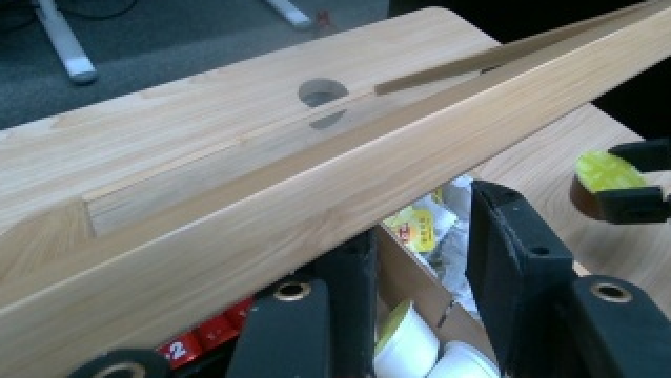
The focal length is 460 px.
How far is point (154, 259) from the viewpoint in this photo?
0.064 m

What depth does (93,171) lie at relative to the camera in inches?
14.67

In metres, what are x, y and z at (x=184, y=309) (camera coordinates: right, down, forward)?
(-0.021, 0.017, 0.067)

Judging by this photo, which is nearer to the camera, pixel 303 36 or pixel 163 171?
pixel 163 171

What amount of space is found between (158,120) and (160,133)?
0.055 feet

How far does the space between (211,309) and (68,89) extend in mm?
1655

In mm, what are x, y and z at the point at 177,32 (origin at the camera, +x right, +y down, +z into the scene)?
(-568, -571, 1726)

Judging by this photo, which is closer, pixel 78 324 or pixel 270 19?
pixel 78 324

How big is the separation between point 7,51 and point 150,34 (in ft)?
1.419

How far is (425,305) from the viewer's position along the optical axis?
25.0 cm

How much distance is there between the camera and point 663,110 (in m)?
0.770

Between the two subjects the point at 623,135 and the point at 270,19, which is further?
the point at 270,19

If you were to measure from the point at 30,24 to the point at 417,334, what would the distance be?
6.382 ft

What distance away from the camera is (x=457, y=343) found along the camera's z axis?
24.0 centimetres

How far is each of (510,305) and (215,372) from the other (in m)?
0.047

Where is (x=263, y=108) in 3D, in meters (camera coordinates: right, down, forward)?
(-0.066, -0.076, 0.438)

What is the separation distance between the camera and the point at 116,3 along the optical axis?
72.01 inches

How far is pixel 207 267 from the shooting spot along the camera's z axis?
6.7cm

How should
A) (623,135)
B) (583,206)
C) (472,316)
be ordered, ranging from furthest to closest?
(623,135) > (583,206) > (472,316)

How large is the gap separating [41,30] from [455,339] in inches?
75.00

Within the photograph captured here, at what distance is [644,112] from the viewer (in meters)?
0.799

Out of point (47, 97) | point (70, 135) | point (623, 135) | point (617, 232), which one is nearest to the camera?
point (617, 232)

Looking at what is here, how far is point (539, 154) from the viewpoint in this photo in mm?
421
